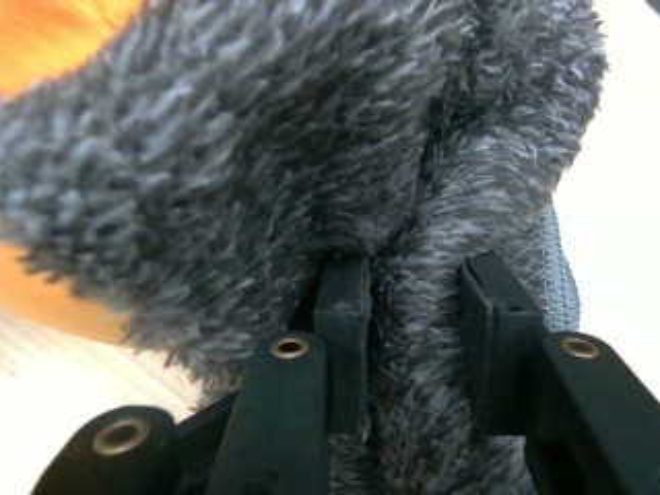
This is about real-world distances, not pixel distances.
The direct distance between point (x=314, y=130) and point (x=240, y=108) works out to 1.4 cm.
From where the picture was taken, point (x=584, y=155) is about 18.4 cm away.
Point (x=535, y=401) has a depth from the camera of 7.0 cm.
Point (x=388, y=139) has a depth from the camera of 8.0 cm.
